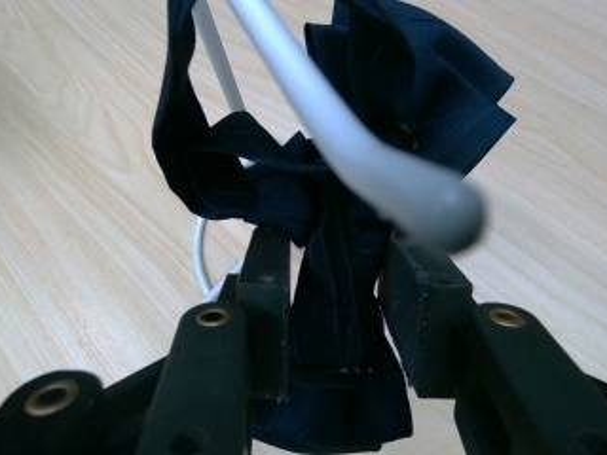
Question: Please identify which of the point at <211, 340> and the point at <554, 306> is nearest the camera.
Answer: point at <211, 340>

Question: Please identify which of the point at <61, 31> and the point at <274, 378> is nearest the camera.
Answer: point at <274, 378>

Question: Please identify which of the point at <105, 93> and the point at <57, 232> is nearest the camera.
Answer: point at <57, 232>

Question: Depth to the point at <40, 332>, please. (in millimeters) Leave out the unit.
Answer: 253

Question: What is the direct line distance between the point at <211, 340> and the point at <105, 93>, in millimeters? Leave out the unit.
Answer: 323

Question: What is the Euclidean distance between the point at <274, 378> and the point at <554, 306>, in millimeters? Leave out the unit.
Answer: 206

